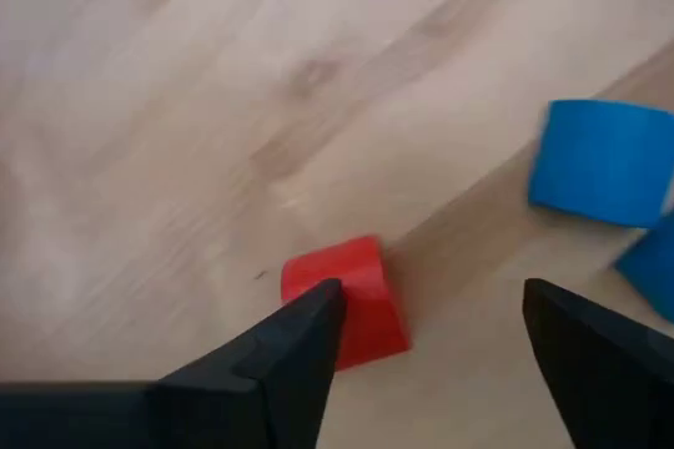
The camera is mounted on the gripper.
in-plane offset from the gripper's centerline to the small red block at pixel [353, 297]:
2.0 cm left; 0.1 cm up.
